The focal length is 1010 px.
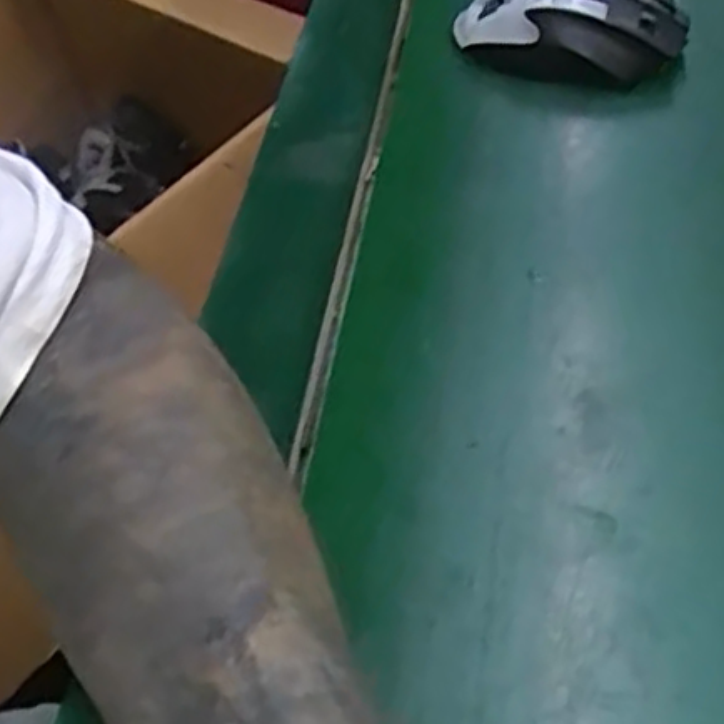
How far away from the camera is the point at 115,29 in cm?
94.1

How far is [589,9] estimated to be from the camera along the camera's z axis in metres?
0.484

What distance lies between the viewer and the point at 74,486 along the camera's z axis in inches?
11.33

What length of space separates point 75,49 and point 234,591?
32.35 inches

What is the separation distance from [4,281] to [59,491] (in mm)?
65

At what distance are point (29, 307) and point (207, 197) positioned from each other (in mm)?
392

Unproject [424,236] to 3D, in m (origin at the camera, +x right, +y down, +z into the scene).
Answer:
(0.031, -0.063, 0.503)

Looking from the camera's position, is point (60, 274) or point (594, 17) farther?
point (594, 17)

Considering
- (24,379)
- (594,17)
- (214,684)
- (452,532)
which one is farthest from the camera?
(594,17)

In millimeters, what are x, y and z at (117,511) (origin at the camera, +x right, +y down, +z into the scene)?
(-66, 40, 280)

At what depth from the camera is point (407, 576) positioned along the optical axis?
1.103 ft

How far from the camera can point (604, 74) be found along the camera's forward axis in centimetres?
48.7

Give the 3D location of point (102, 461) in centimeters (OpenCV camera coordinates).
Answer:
(-7.3, 2.8, 28.8)

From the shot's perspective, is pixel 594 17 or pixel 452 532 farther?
pixel 594 17

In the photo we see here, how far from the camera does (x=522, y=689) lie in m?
0.313

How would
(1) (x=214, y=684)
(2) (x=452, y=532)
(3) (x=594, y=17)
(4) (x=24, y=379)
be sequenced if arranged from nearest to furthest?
(1) (x=214, y=684), (4) (x=24, y=379), (2) (x=452, y=532), (3) (x=594, y=17)

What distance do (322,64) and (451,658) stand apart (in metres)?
0.307

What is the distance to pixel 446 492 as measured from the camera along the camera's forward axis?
0.353 meters

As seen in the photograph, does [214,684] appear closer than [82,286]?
Yes

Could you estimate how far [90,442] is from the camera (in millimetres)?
291

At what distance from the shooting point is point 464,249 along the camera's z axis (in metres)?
0.501

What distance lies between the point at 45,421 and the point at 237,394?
0.056m
